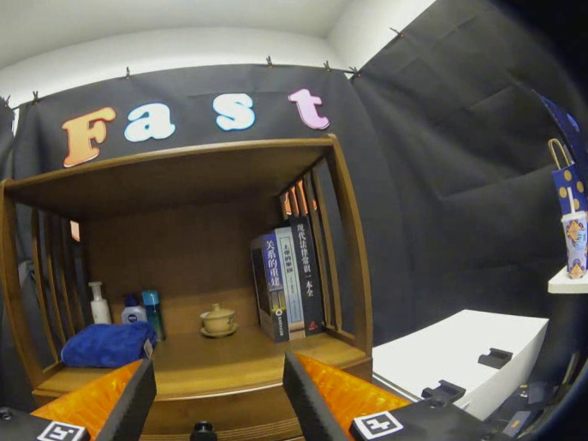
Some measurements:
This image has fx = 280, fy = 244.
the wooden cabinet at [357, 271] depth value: 46 centimetres.
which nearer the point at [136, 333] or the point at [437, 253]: The point at [136, 333].
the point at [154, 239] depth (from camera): 74 centimetres.
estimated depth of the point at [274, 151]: 47 centimetres.
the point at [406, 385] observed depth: 49 centimetres.
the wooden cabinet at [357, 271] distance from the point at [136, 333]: 50 centimetres.
